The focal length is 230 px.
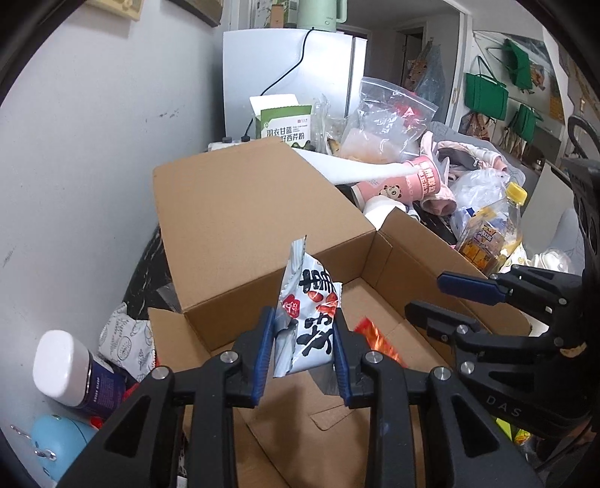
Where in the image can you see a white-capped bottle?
[68, 370]

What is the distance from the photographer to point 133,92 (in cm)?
25.4

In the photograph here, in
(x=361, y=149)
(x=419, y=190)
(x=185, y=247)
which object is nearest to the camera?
(x=185, y=247)

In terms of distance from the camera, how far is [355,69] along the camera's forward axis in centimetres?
62.2

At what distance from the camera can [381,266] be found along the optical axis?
0.932 feet

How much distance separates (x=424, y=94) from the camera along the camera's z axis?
4.652ft

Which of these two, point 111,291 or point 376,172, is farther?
point 376,172

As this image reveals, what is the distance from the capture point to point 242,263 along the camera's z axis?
211 mm

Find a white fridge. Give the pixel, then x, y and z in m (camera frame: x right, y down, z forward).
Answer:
[290, 79], at (-0.027, -0.607, 0.631)

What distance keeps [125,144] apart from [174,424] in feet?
1.369

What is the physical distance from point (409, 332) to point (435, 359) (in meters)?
0.052

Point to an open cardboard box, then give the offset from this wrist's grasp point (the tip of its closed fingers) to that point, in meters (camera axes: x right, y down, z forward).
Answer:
(239, 210), offset (-0.066, -0.084, 0.122)

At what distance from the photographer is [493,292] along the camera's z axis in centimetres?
11.4

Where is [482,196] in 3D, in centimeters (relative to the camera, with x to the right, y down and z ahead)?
(41.2, -12.9, 38.1)

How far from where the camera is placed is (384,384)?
0.061 meters

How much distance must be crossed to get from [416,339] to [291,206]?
9.03 inches

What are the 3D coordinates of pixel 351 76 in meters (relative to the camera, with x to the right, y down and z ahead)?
(0.195, -0.650, 0.640)

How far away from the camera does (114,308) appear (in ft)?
0.847

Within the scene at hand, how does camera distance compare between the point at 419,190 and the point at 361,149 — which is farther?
the point at 361,149

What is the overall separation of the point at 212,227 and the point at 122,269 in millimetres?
209
